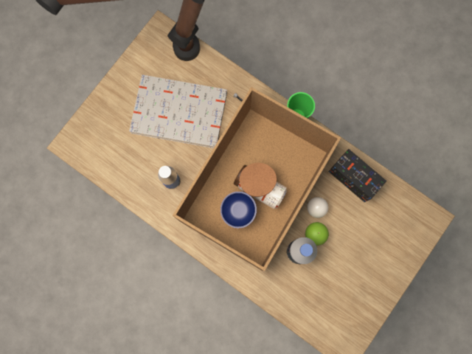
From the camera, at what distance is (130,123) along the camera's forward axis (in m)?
1.510

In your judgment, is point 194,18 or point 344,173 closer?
point 194,18

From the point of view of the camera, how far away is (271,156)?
149.0 centimetres

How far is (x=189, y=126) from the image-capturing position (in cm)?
148.3

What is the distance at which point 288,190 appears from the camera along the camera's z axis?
1.474m

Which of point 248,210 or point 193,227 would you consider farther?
point 248,210

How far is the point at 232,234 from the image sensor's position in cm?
145.4

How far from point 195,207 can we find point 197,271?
2.586 ft

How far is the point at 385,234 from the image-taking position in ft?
4.780

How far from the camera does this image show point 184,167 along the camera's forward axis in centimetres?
148.9

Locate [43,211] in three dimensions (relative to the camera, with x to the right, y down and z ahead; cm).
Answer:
(-80.6, 14.4, 223.5)

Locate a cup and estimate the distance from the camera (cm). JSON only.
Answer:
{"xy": [302, 104], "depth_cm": 147.1}

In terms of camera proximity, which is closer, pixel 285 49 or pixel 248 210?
pixel 248 210

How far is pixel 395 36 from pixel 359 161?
1178mm

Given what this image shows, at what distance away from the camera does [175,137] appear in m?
1.478

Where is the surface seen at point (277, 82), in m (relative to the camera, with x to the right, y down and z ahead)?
(0.182, -0.414, 2.326)

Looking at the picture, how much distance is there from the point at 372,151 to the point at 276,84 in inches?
19.84

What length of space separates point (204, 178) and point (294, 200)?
0.258 m
